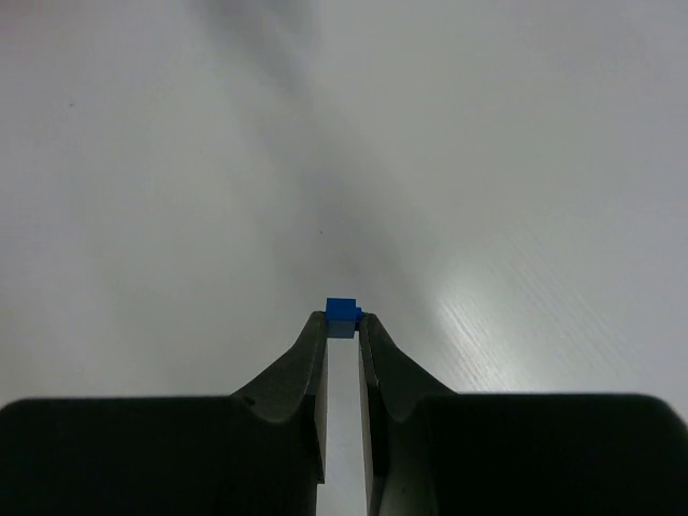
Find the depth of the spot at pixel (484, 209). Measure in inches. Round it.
Somewhere near 12 inches.

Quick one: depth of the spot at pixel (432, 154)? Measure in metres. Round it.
The camera is 0.31 metres from the spot at pixel (432, 154).

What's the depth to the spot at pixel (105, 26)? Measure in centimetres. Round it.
Somewhere near 35 centimetres.

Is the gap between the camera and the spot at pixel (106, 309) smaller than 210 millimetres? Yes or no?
no

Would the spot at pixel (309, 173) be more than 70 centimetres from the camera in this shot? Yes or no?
no

